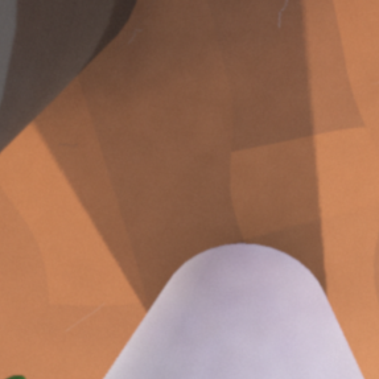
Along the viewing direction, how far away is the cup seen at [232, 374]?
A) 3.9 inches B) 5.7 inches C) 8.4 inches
A
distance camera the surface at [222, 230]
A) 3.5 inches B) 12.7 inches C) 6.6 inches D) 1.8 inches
C
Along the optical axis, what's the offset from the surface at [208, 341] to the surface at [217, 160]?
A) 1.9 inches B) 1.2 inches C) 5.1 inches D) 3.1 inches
A
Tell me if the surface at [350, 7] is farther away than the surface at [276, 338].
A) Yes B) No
A
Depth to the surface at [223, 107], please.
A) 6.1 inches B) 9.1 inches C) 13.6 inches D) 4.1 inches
A
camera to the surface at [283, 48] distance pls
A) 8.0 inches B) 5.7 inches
B
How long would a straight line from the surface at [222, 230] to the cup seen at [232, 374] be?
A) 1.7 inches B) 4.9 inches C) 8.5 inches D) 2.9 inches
D
